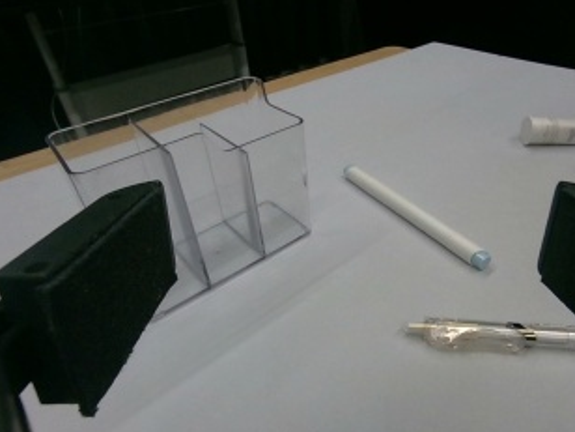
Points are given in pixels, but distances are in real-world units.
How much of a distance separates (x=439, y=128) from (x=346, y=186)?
0.487ft

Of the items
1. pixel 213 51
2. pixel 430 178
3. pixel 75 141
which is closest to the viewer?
pixel 75 141

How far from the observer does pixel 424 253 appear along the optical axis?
264 mm

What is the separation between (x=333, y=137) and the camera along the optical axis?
420 mm

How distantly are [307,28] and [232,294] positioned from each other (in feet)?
8.56

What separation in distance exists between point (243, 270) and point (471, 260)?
14.6 centimetres

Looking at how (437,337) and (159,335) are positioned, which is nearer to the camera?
(437,337)

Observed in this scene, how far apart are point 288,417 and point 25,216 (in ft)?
0.96

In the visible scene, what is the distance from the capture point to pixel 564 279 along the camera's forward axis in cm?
7.7

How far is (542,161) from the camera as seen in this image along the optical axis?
341mm

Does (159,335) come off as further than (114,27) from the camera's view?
No

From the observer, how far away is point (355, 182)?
33.3cm

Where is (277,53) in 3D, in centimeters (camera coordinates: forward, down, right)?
(251.9, -100.8, -5.8)

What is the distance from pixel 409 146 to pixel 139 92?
1.66 m

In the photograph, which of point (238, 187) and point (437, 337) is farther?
point (238, 187)

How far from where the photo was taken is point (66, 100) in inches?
63.21

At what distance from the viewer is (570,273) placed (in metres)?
0.07

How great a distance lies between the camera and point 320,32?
8.570 feet

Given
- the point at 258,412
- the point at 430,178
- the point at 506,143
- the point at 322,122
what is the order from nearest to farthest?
the point at 258,412 → the point at 430,178 → the point at 506,143 → the point at 322,122

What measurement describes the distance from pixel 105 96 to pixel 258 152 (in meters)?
1.72

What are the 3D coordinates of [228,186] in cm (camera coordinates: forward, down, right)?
(23.2, -1.7, -3.2)

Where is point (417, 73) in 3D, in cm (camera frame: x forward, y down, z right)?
(55.8, -20.2, 18.5)

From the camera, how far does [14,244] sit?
0.33m
